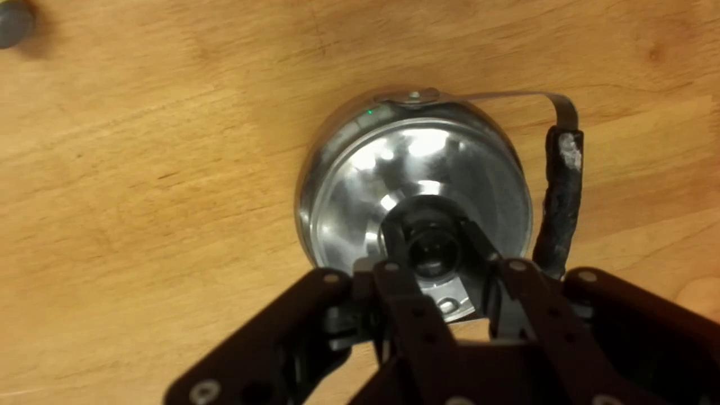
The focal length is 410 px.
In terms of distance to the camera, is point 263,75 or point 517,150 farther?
point 517,150

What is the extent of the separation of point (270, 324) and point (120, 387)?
26.6 cm

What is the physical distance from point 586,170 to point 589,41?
0.076 meters

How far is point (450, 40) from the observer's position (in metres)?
0.224

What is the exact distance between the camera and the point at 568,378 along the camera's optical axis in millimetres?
76

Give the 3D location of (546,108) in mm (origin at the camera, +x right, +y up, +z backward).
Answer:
(108, 56, -241)

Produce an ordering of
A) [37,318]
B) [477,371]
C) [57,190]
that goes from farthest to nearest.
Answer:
[37,318]
[57,190]
[477,371]

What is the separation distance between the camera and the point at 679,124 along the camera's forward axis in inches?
9.81

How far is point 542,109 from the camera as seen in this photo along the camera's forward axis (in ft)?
0.791

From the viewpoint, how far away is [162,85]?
223 mm

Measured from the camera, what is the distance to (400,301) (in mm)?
102

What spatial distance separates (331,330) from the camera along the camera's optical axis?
0.378ft

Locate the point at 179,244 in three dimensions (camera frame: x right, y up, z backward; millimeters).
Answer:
(-114, -24, -257)

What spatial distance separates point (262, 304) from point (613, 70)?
25.7 cm

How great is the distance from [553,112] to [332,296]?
0.641ft

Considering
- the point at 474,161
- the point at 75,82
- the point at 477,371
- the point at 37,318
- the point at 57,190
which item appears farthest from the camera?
the point at 37,318

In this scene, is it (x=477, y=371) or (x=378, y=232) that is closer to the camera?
(x=477, y=371)

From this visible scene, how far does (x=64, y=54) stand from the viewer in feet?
0.703

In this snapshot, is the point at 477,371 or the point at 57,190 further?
the point at 57,190

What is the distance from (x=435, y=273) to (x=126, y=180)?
188mm

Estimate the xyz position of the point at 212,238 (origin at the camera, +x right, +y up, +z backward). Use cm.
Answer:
(-9.3, -2.1, -25.7)

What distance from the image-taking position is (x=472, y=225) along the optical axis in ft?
0.533

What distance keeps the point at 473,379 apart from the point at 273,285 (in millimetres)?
212
